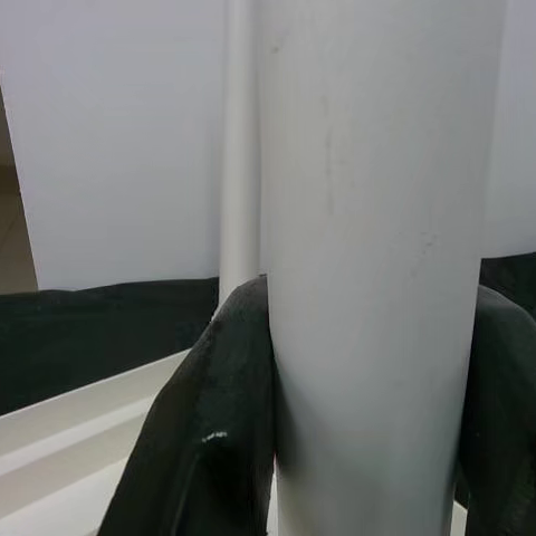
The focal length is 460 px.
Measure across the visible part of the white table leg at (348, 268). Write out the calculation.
True size ≈ 3.1 cm
Opposite edges: (266, 268), (478, 268)
Size in the image = 478 - 266 = 212 px
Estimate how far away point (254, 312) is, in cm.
7.3
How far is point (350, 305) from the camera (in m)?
0.061
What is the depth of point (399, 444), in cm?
6.5
